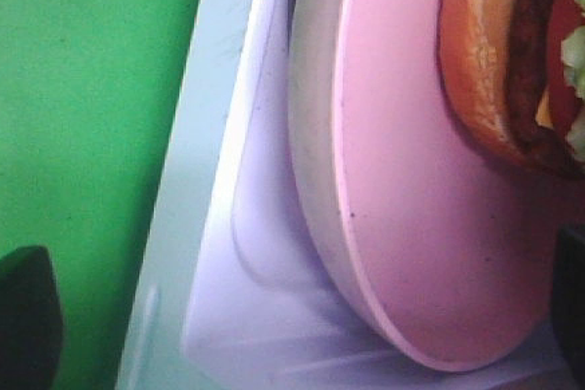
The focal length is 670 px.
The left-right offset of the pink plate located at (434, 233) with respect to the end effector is 5 cm right.
